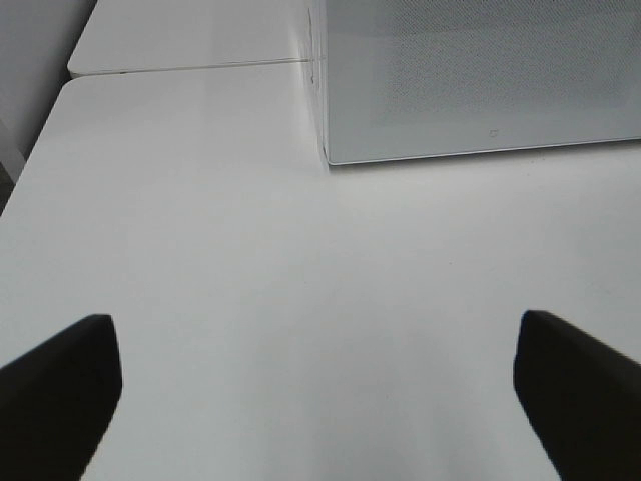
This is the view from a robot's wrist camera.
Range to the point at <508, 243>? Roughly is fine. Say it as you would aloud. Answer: Four hundred sixty-four millimetres
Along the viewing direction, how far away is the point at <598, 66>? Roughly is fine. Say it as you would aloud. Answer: Four hundred sixty-two millimetres
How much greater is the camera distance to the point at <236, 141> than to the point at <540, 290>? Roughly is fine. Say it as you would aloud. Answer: One hundred fifty-eight millimetres
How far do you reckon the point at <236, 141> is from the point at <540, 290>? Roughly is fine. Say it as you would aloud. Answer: Three hundred sixty-one millimetres
